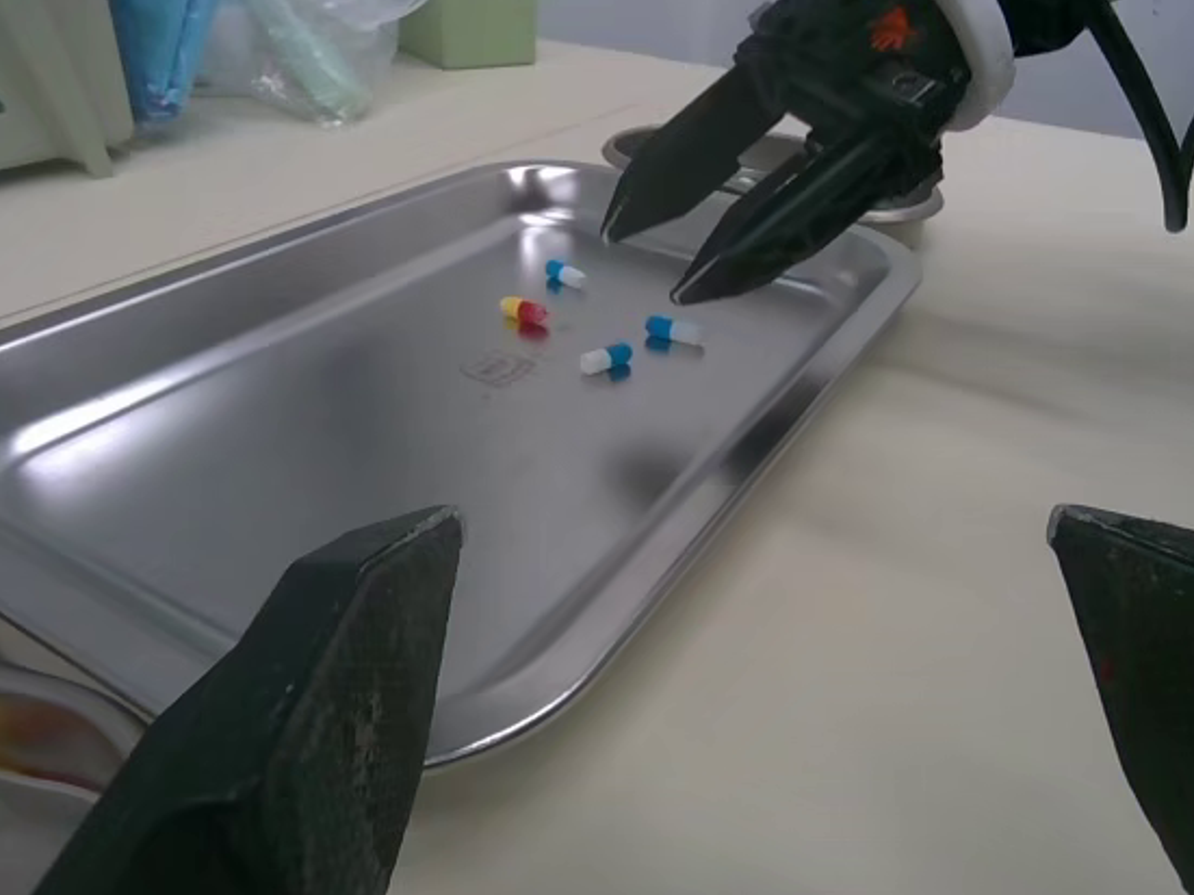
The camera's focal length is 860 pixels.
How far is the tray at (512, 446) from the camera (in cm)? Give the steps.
Actual size ≈ 25.1 cm
Edges: (13, 621), (894, 313)
Size in the image = √((894 − 13)² + (621 − 313)²) = 933 px
Depth = focal length × actual size / size in the image = 860 × 25.1 / 933 = 23.1 cm
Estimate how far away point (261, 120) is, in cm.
54.4
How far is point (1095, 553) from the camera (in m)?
0.09
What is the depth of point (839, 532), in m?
0.23
